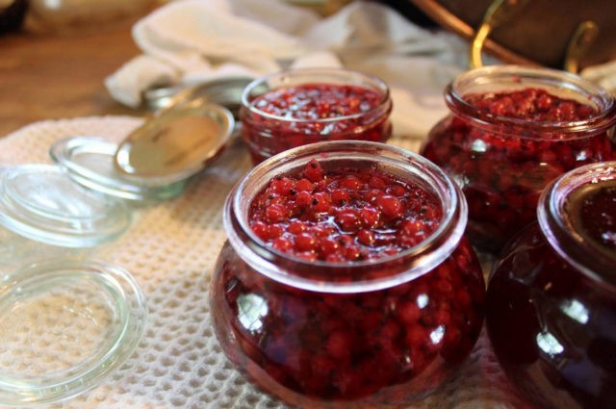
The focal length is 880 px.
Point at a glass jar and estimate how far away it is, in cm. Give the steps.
Location: (313, 109)
Endpoints: (240, 116), (390, 101)
Size in the image = √((390 − 240)² + (116 − 101)²) = 151 px
True size ≈ 8.4 cm
Depth = focal length × true size ÷ size in the image = 880 × 8.4 ÷ 151 = 49.0 cm
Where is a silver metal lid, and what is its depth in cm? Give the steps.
Location: (174, 143)
Endpoints: (117, 170), (232, 115)
Size in the image = √((232 − 117)² + (170 − 115)²) = 127 px
True size ≈ 7.6 cm
Depth = focal length × true size ÷ size in the image = 880 × 7.6 ÷ 127 = 52.7 cm
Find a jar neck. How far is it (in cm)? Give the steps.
Location: (346, 269)
Endpoints: (225, 225), (466, 216)
Size in the image = √((466 − 225)² + (225 − 216)²) = 241 px
True size ≈ 9.9 cm
Depth = focal length × true size ÷ size in the image = 880 × 9.9 ÷ 241 = 36.1 cm
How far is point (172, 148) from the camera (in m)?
0.527
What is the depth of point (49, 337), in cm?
41.3
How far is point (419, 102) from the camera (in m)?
0.594
